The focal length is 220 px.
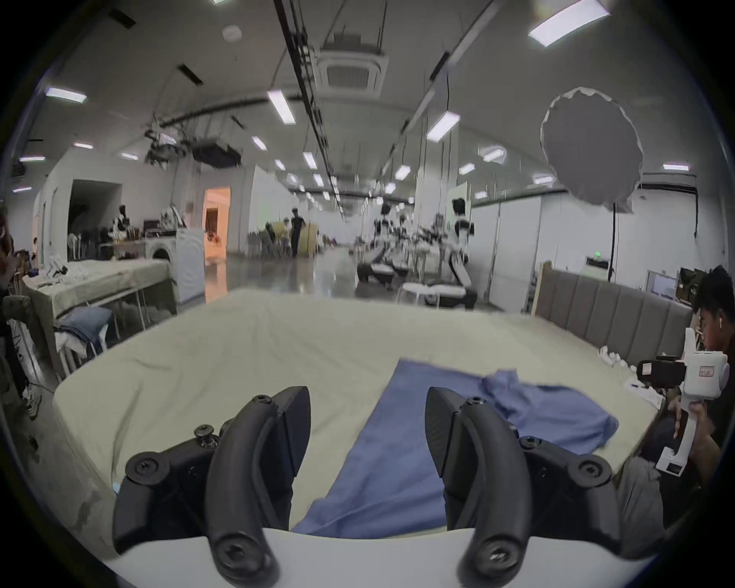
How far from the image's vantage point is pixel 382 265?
13.886ft

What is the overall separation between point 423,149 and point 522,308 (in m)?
5.558

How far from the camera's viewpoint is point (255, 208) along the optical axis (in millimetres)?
6403

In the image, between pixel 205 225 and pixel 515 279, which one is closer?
pixel 515 279

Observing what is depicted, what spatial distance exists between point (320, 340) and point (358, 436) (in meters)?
0.386

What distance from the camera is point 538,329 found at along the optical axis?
3.171 feet

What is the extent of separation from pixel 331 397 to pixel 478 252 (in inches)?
167.64

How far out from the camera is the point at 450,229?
108.52 inches

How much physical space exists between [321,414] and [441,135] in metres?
5.453

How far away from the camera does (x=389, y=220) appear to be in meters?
4.082

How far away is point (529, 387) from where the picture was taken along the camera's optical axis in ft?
1.526

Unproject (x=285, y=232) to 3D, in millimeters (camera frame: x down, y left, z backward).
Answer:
(-2144, 2836, -6907)

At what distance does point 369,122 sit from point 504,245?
20.371ft

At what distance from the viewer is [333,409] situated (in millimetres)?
380

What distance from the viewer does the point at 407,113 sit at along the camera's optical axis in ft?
16.896

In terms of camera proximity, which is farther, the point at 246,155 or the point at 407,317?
the point at 246,155

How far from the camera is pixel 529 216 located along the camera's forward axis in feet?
7.987

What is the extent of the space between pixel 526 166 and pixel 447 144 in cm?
397.5

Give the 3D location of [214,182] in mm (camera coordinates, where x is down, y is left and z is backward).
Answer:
(-3901, 5280, -5605)

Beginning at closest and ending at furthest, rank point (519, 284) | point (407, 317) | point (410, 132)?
1. point (407, 317)
2. point (519, 284)
3. point (410, 132)

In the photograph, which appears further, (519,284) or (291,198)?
(291,198)

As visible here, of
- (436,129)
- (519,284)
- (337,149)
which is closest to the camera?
(519,284)

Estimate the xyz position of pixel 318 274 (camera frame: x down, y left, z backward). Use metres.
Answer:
(-0.481, 1.131, -4.899)
